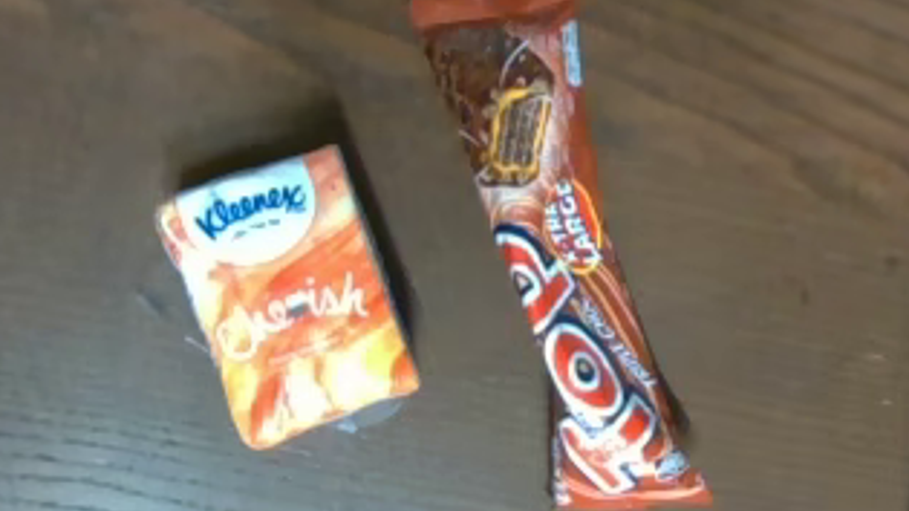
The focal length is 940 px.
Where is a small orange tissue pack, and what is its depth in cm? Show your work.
Location: (266, 235)
Edge pixels: (243, 173), (333, 423)
Size in the image = sqrt((333 - 243)^2 + (423 - 173)^2) = 266 px
Real size: about 7.3 cm
Depth = focal length * real size / size in the image = 940 * 7.3 / 266 = 25.8 cm
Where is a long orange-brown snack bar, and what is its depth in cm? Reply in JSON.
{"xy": [497, 30], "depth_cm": 27.8}
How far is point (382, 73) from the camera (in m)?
0.293
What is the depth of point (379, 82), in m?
0.293
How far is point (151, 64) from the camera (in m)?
0.275
